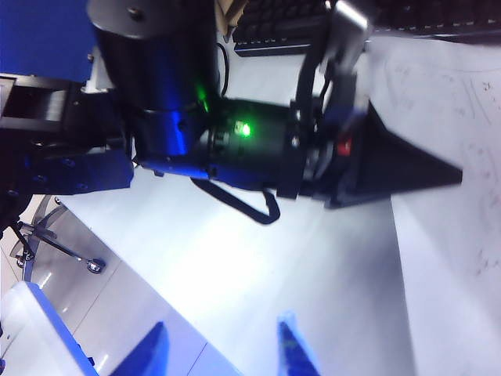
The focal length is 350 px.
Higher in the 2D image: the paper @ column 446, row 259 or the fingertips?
the paper @ column 446, row 259
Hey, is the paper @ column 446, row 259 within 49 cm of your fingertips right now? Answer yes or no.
yes
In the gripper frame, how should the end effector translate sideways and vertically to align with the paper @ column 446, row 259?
right by 14.5 cm and down by 9.8 cm
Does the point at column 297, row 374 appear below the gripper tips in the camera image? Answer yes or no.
yes
